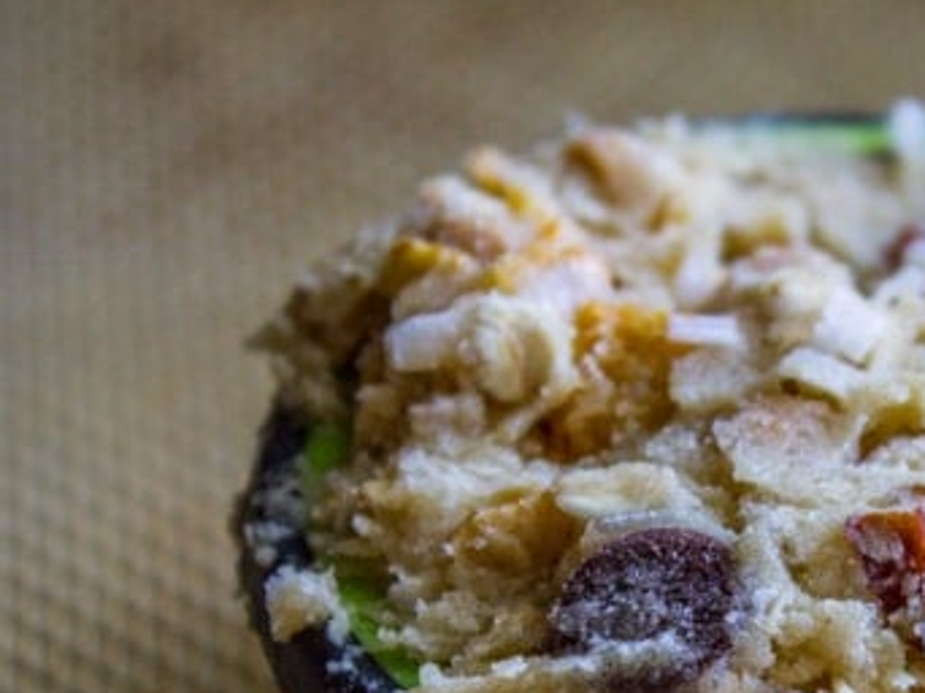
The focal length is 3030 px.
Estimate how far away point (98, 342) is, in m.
0.232
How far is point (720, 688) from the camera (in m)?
0.160
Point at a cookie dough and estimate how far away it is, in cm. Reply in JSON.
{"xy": [804, 450], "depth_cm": 17.1}
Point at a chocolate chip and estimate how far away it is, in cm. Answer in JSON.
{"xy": [650, 610], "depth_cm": 16.2}
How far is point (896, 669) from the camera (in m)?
0.162
